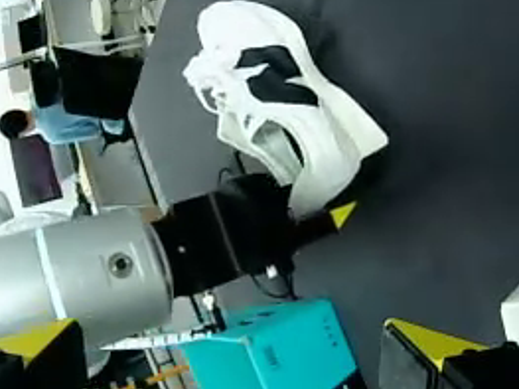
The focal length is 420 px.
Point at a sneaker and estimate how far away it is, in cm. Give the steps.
Position in the image: (257, 79)
Opposite edges: (224, 142), (314, 67)
Span in the image = √((314 - 224)² + (142 - 67)²) = 117 px
Real span ≈ 12.2 cm
Distance from the camera = focal length · real span / span in the image = 420 · 12.2 / 117 = 43.8 cm
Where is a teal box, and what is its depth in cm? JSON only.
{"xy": [279, 378], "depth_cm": 53.4}
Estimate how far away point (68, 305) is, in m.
0.240
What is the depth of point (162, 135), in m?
1.084
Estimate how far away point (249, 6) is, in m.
0.454
